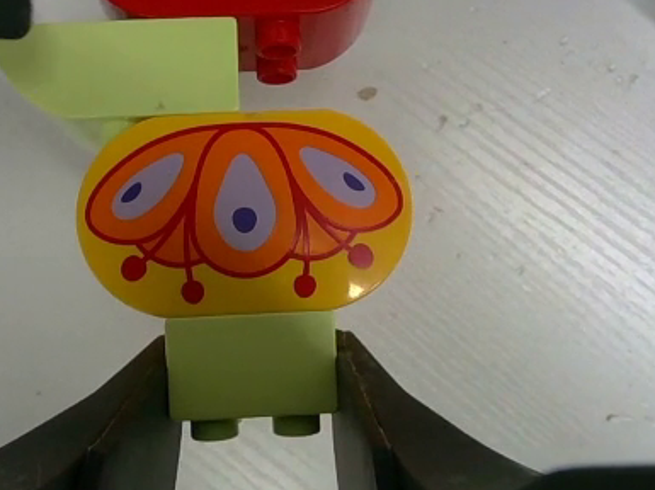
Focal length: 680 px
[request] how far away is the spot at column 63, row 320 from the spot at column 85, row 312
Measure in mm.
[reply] 8 mm
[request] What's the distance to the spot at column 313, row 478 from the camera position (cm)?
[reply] 21.2 cm
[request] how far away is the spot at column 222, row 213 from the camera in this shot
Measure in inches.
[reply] 4.8 in
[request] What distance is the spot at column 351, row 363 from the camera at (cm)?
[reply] 12.1 cm
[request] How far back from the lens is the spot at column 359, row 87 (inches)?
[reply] 8.3 in
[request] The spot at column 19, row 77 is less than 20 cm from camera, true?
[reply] yes
